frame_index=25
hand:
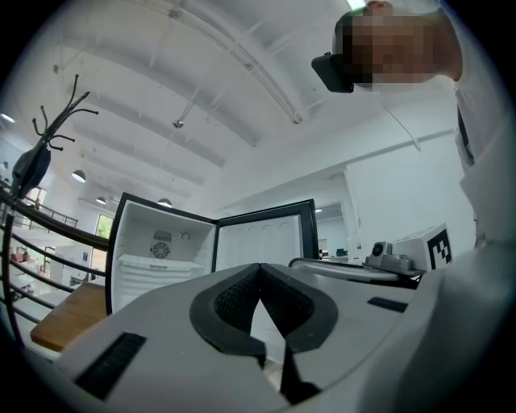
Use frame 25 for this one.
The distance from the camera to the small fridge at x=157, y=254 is 0.57 m.
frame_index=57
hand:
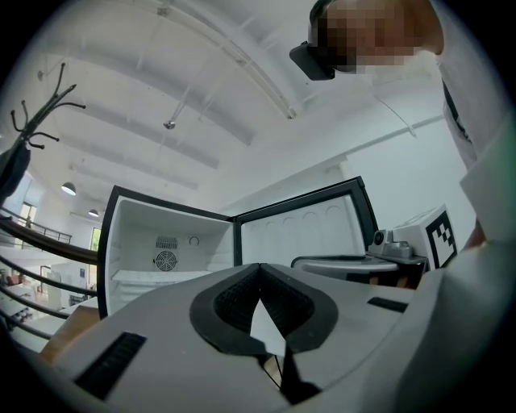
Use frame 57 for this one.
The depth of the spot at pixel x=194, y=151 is 3.24 m.
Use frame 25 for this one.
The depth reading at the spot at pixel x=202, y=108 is 2.17 m.
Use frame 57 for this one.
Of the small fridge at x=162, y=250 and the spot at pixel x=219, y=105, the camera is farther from the spot at pixel x=219, y=105.
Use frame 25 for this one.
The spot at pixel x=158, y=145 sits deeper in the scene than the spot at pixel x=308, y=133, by 0.43 m.
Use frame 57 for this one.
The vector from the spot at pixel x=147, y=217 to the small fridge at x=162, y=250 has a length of 0.20 m.
